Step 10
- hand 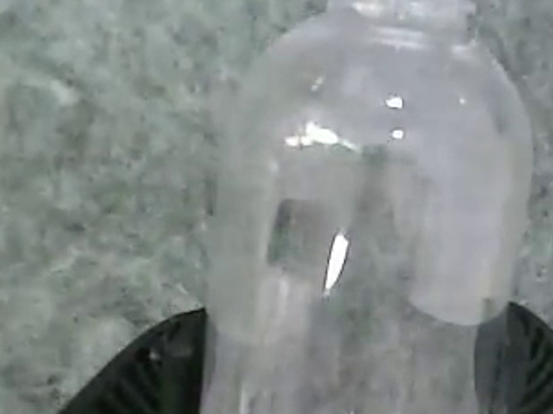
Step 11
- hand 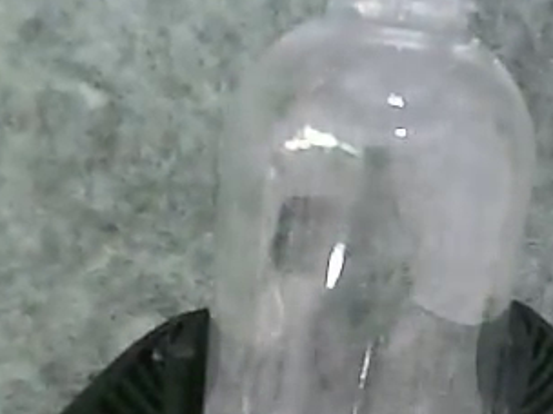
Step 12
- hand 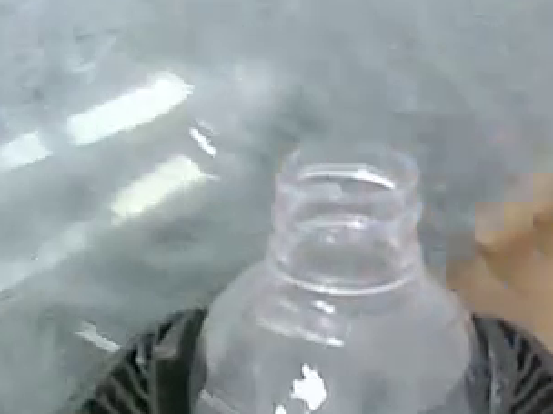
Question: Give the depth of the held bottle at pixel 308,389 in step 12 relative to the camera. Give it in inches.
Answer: About 4.5 inches from the camera.

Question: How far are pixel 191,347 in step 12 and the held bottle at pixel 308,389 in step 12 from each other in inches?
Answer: approx 0.7 inches

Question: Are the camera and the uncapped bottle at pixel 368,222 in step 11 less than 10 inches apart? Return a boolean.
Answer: True

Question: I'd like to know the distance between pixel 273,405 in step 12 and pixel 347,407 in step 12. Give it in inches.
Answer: It comes to 0.4 inches.

